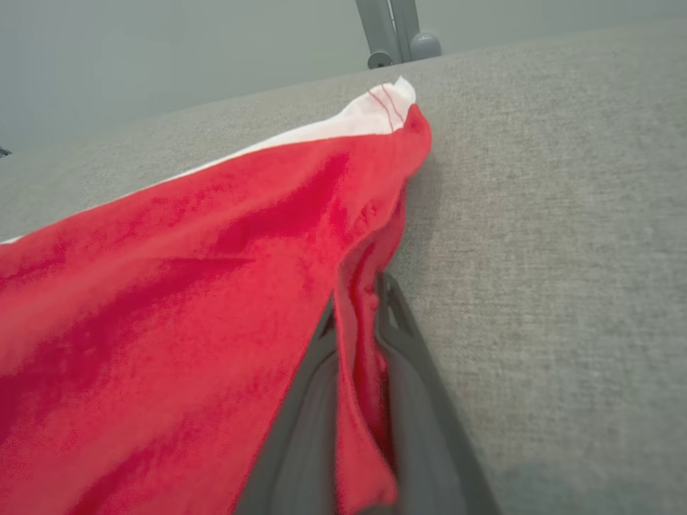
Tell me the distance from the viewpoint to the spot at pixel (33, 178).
The range from the camera to the spot at pixel (33, 178) is 275 mm.

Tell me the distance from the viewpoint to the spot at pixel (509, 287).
The range from the camera to the spot at pixel (509, 287) is 95 mm.

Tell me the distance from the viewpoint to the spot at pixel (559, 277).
The range from the camera to the spot at pixel (559, 277) is 93 mm.

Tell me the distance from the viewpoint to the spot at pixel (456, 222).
The range from the camera to the spot at pixel (456, 222) is 113 mm.

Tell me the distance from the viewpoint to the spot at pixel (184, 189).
The range from the camera to the spot at pixel (184, 189) is 151 mm.

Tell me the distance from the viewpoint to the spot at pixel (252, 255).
The range from the camera to the spot at pixel (252, 255) is 126 mm.

